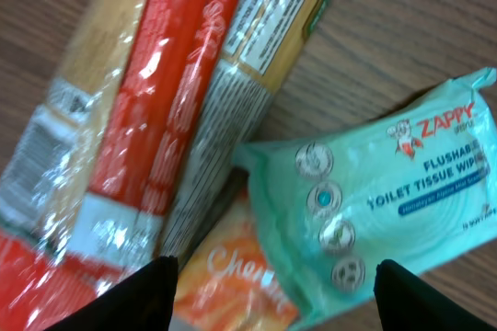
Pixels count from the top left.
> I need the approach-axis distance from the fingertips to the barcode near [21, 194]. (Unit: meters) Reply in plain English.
Counting only the direction the gripper points, the barcode near [21, 194] is ahead of the jaw tips by 0.028 m.
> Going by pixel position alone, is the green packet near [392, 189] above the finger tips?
Yes.
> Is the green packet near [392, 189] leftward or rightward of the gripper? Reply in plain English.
To reach the green packet near [392, 189], the hand has to go right.
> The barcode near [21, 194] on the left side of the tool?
Yes.
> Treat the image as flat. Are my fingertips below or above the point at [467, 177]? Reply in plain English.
The fingertips appear below the point at [467, 177] in the image.
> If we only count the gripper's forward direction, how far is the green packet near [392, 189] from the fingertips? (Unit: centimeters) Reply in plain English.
Projected onto the approach axis, the distance from the fingertips to the green packet near [392, 189] comes to 3.1 cm.
